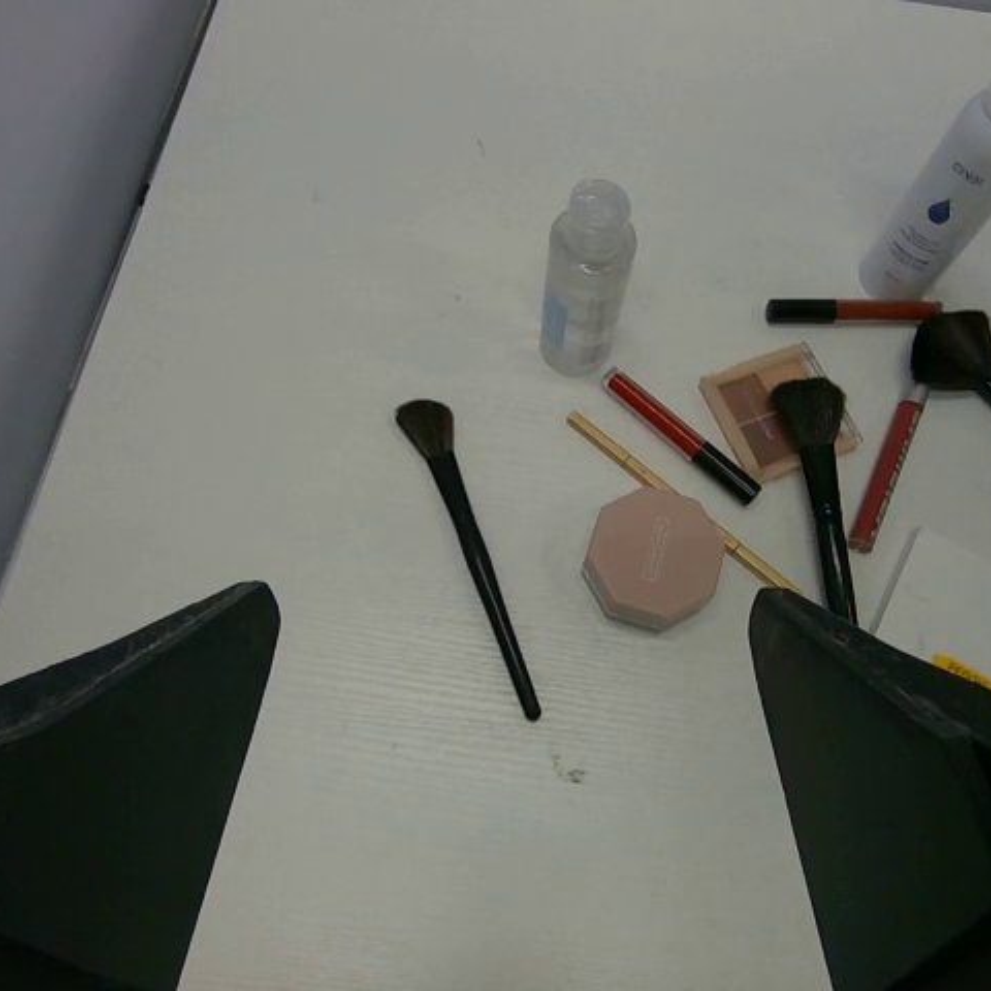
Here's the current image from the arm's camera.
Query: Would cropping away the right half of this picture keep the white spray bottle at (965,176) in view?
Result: No.
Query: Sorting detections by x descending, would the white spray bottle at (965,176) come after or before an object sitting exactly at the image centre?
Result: Before.
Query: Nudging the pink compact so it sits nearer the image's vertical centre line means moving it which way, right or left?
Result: Left.
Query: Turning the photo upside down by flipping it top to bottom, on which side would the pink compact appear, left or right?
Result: Right.
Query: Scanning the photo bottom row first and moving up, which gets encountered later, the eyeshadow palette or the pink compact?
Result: The eyeshadow palette.
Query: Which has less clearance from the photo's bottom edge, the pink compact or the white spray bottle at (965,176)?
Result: The pink compact.
